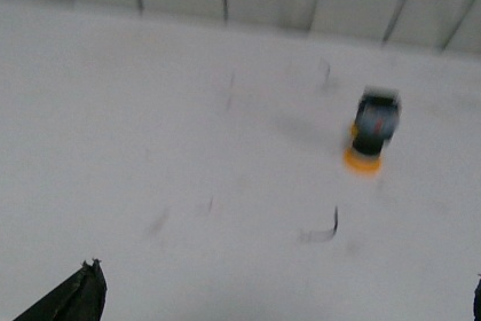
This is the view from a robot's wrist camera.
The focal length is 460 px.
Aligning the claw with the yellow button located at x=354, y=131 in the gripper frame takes 9.7 cm to the right and 11.3 cm down.
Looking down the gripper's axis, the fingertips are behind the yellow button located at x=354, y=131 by 31.6 cm.
